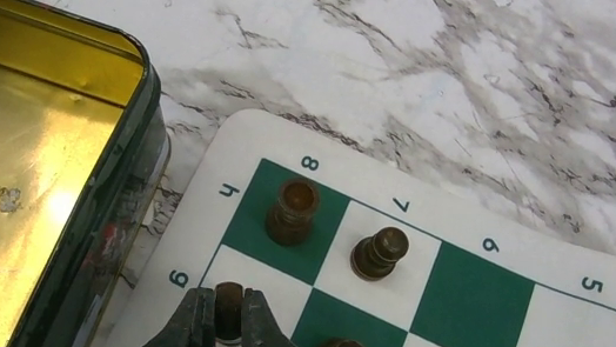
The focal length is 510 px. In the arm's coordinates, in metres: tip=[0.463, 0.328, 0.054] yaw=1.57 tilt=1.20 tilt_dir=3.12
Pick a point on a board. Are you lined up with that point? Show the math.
Board: pixel (507, 312)
Spot straight below the gripper: (230, 300)
Gap right in the image: about 0.100 m
Gap up in the image: about 0.002 m
Image right, in the arm's axes = (cos(yaw), sin(yaw)) = (cos(1.57), sin(1.57)) = (0.001, 1.000)
Image up, in the arm's axes = (-sin(yaw), cos(yaw)) = (-1.000, 0.001)
Move = gap right * image right + gap up * image up = 0.100 * (0.001, 1.000) + 0.002 * (-1.000, 0.001) = (-0.002, 0.100) m
Goal = tip + move = (0.463, 0.328) + (-0.002, 0.100) = (0.461, 0.428) m
Length of the move = sqrt((-0.002)^2 + 0.100^2) = 0.100 m
Lined up (within 0.02 m)? 0.100 >= 0.02, so no
